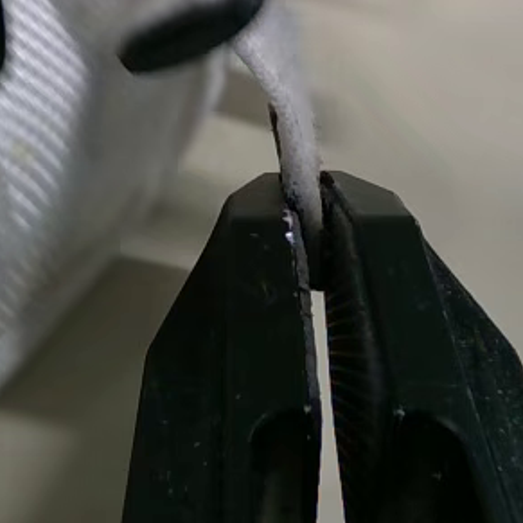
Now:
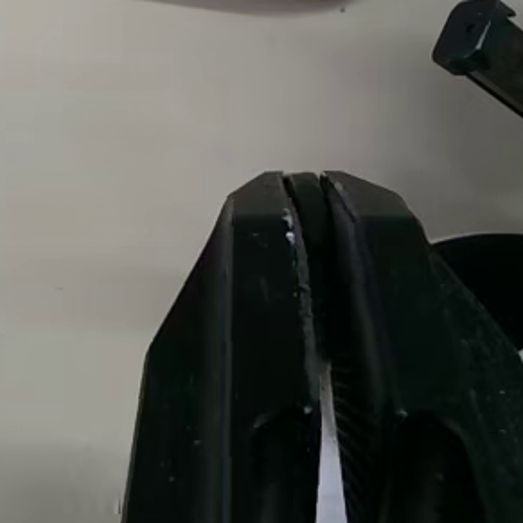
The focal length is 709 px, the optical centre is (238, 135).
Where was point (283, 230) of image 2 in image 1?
on the gripper
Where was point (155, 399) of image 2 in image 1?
on the gripper
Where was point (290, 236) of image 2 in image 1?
on the gripper
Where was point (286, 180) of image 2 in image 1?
on the gripper
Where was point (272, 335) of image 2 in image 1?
on the gripper
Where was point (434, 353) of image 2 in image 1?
on the gripper
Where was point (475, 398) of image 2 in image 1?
on the gripper
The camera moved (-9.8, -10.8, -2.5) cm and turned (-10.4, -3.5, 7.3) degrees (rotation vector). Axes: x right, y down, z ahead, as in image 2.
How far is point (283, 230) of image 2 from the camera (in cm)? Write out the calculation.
Match in image 1: it moves with the camera, so can't triangulate
Depth ≈ 7.5 cm
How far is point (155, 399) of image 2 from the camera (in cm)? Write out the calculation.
Match in image 1: it moves with the camera, so can't triangulate
Depth ≈ 6.2 cm
